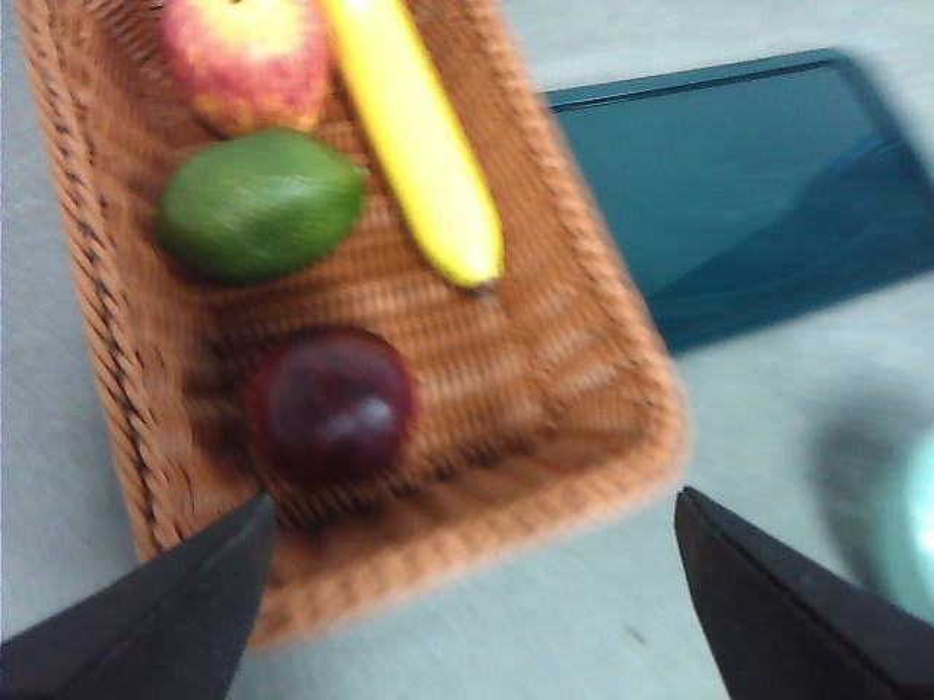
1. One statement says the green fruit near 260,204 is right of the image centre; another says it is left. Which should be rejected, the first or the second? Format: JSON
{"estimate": "the first"}
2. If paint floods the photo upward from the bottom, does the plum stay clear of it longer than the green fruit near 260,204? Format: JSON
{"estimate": "no"}
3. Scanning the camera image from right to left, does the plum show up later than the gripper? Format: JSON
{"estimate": "yes"}
